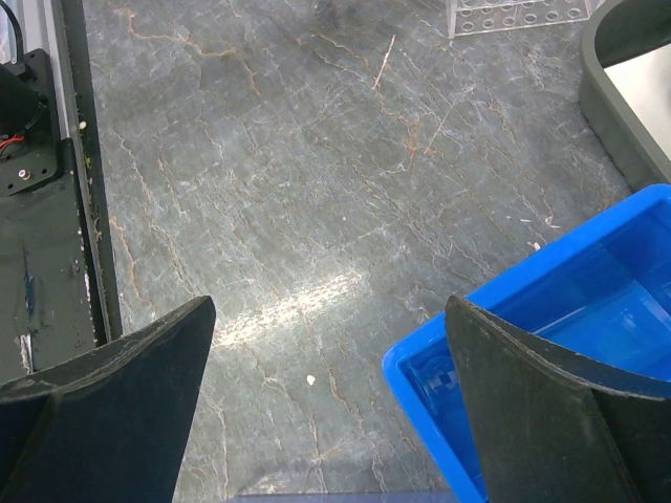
hmm, the blue divided bin at (592, 292)... left of my hand or right?
Answer: Right
Along the approach vector, what's the offset from the TCP to the blue divided bin at (592, 292)? Report lengths in meters.
Answer: 0.084 metres
